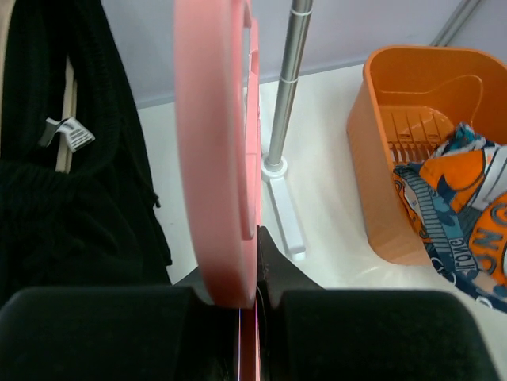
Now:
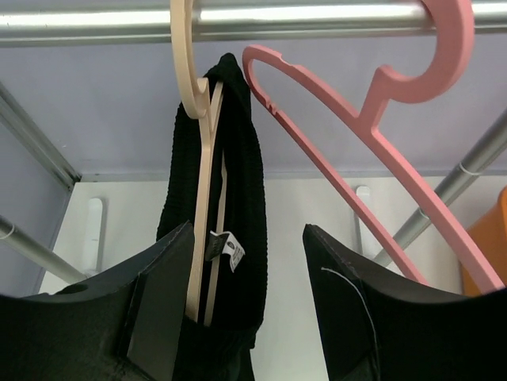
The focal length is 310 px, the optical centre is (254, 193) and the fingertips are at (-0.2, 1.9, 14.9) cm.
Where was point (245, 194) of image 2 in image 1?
[91, 84]
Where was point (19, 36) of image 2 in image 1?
out of view
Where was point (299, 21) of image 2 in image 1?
out of view
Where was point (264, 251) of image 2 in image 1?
[114, 133]
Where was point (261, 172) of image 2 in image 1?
[104, 59]
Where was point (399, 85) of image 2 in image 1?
out of view
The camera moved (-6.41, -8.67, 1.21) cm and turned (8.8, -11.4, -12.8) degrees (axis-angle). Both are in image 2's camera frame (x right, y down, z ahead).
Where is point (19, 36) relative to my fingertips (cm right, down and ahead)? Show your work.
In image 1: out of view, so can't triangulate
Depth ~ 15.9 cm
Right of the camera ~ -12.2 cm
Down from the camera ~ -8.2 cm
Offset = (right, down, depth) - fingertips = (-12.2, -8.2, 15.9) - (-0.2, 1.9, 14.9) = (-12.0, -10.1, 1.0) cm
Would the fingertips close on that exact spot? no
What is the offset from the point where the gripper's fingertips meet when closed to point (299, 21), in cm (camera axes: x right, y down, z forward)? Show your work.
In image 1: out of view, so can't triangulate
Depth ~ 15.8 cm
Right of the camera = (x - centre x) * depth / focal length = (299 - 254) * 15.8 / 310 = 2.3 cm
Down from the camera = (y - centre y) * depth / focal length = (21 - 193) * 15.8 / 310 = -8.8 cm
Offset = (right, down, depth) - fingertips = (2.3, -8.8, 15.8) - (-0.2, 1.9, 14.9) = (2.5, -10.7, 0.9) cm
Would the fingertips close on that exact spot? no
